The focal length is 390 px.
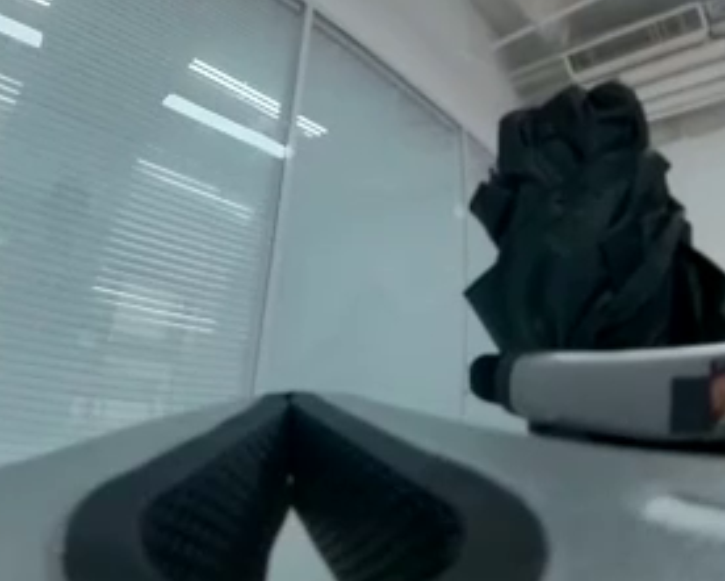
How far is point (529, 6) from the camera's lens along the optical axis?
268.9cm

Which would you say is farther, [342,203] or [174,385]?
[342,203]

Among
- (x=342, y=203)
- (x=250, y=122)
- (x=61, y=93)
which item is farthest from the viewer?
(x=342, y=203)

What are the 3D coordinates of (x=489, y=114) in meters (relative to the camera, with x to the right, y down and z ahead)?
(1.015, -1.285, 2.848)

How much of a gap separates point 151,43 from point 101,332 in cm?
89.6

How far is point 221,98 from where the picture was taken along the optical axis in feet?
3.755

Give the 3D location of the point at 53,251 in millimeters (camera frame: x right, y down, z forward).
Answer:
(-741, -67, 776)

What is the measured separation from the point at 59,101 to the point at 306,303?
1.005 metres

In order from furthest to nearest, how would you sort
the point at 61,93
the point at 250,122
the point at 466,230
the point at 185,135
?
the point at 466,230 → the point at 250,122 → the point at 185,135 → the point at 61,93

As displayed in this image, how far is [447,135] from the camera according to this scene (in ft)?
7.538

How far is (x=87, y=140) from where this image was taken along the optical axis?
2.712 ft

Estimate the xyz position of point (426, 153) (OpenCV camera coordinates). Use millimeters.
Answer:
(365, -719, 2080)

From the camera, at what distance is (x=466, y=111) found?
250.9 cm

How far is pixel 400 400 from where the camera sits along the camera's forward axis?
5.740 ft

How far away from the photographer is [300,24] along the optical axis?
1.439m

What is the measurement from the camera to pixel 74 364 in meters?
0.821

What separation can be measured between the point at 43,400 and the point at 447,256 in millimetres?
1879

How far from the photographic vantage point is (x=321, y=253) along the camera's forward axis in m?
1.447

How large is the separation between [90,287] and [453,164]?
203.8cm

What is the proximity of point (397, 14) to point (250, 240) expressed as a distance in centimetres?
177.4

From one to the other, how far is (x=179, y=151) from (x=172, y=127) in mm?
79

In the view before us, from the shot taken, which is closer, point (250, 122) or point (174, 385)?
point (174, 385)

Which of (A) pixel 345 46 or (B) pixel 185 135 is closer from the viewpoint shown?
(B) pixel 185 135
